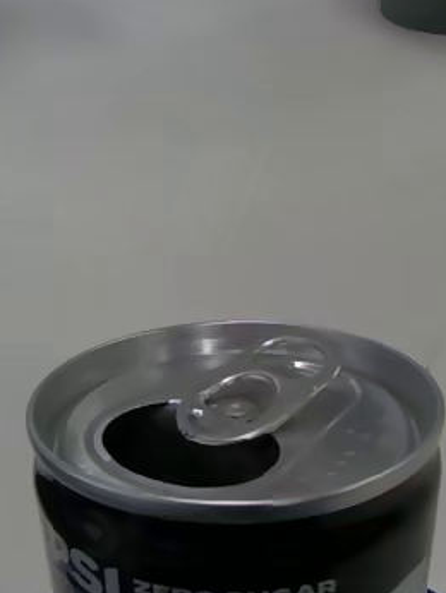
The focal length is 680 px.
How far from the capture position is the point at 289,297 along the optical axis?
0.902ft

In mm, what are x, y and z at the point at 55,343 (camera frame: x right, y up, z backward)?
(-65, -19, -265)

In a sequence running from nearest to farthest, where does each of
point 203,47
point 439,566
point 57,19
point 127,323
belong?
point 439,566 < point 127,323 < point 203,47 < point 57,19

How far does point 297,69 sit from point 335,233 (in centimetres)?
20.1

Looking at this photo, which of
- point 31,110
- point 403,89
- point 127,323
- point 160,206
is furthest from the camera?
point 31,110

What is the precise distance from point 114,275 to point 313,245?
8.8 cm

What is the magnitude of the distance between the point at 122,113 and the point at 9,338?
0.215 meters

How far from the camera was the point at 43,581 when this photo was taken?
18.1 cm

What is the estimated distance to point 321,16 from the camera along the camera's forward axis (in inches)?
21.46

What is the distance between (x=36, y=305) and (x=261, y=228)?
10.7 cm

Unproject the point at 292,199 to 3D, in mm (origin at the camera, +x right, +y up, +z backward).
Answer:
(34, 46, -335)

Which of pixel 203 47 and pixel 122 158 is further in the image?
pixel 203 47

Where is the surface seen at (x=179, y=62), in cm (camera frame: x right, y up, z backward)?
(-3.1, 16.5, -49.9)

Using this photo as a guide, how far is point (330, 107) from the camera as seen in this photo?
41.3 centimetres

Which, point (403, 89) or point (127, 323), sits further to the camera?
point (403, 89)

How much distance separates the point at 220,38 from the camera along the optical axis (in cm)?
52.9

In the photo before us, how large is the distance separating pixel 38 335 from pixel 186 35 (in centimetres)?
35.2

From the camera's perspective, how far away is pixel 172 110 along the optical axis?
0.435 meters

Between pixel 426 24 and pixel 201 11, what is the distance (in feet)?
0.630

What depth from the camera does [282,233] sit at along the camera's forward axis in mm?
311

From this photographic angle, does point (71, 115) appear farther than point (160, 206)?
Yes

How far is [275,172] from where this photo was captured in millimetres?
358

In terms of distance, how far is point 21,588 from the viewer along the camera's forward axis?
7.08 inches
